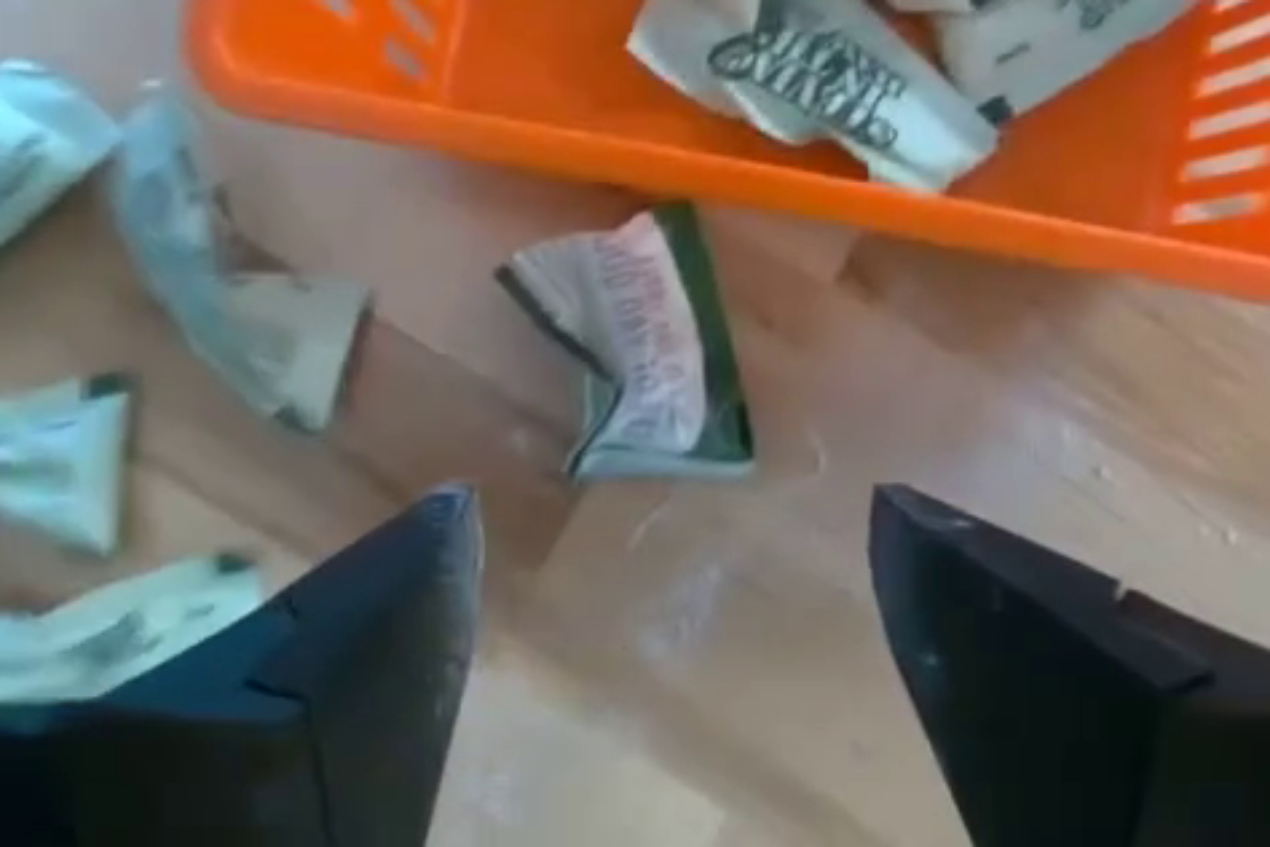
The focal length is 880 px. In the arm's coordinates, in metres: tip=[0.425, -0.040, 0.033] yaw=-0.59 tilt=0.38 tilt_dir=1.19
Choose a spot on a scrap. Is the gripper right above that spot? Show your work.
Scrap: at (639, 344)
Going straight down, the gripper lands at: (680, 477)
Gap right in the picture ~ -0.007 m
Gap up in the picture ~ 0.023 m
Picture right, in the arm's axes = (cos(yaw), sin(yaw)) = (cos(-0.59), sin(-0.59)) = (0.831, -0.556)
Picture up, in the arm's axes = (-sin(yaw), cos(yaw)) = (0.556, 0.831)
Move = gap right * picture right + gap up * picture up = -0.007 * (0.831, -0.556) + 0.023 * (0.556, 0.831) = (0.007, 0.023) m
Target = tip + move = (0.425, -0.040) + (0.007, 0.023) = (0.432, -0.017) m
Distance to move = sqrt(0.007**2 + 0.023**2) = 0.024 m
Lined up (within 0.02 m)? 0.024 >= 0.02, so no
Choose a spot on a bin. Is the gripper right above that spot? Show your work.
Bin: at (534, 68)
Going straight down, the gripper lands at: (680, 477)
Gap right in the picture ~ -0.026 m
Gap up in the picture ~ 0.071 m
Picture right, in the arm's axes = (cos(yaw), sin(yaw)) = (cos(-0.59), sin(-0.59)) = (0.831, -0.556)
Picture up, in the arm's axes = (-sin(yaw), cos(yaw)) = (0.556, 0.831)
Move = gap right * picture right + gap up * picture up = -0.026 * (0.831, -0.556) + 0.071 * (0.556, 0.831) = (0.018, 0.073) m
Target = tip + move = (0.425, -0.040) + (0.018, 0.073) = (0.443, 0.033) m
Distance to move = sqrt(0.018**2 + 0.073**2) = 0.075 m
Lined up (within 0.02 m)? 0.075 >= 0.02, so no
